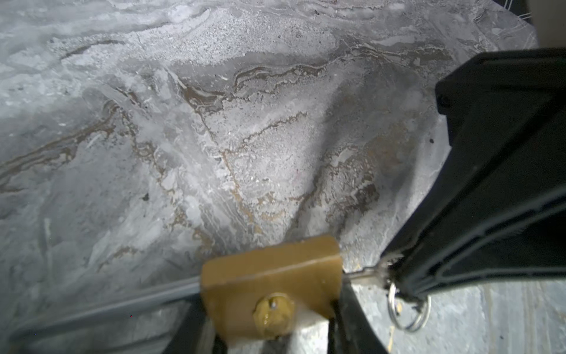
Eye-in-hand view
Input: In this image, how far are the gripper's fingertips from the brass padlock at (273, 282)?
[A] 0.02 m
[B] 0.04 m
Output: B
